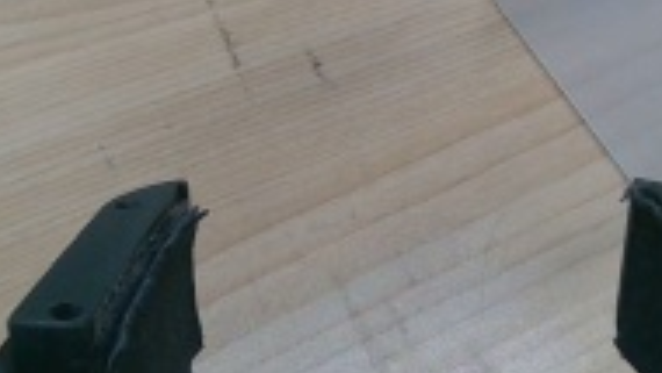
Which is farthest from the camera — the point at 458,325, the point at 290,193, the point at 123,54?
the point at 123,54

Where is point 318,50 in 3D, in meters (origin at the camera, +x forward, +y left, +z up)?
(0.218, 0.003, 0.039)

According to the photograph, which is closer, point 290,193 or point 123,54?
point 290,193

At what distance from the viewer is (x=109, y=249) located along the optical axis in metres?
0.08

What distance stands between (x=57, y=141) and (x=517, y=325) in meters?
0.13

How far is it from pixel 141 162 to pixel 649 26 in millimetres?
129

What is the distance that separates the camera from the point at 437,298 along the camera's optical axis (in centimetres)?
17.8

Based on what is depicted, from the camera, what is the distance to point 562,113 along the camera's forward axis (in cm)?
20.3

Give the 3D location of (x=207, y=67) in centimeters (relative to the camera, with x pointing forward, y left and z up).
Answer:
(21.7, 3.5, 3.4)

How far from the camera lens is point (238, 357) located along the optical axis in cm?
17.3

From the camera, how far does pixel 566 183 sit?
7.56 inches

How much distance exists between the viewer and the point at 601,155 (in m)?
0.20

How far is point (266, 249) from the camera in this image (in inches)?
7.36

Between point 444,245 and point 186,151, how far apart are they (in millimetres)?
73

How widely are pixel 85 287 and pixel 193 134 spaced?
134 mm

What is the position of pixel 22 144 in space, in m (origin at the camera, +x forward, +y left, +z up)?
(0.206, 0.084, 0.011)

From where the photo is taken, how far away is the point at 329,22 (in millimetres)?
224

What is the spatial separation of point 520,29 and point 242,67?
3.16 inches

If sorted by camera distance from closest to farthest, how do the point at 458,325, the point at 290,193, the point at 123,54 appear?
the point at 458,325
the point at 290,193
the point at 123,54

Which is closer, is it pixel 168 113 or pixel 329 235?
pixel 329 235

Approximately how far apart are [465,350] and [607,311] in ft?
0.11

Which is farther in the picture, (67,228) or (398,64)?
(398,64)

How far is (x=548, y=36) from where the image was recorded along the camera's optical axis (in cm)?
20.1
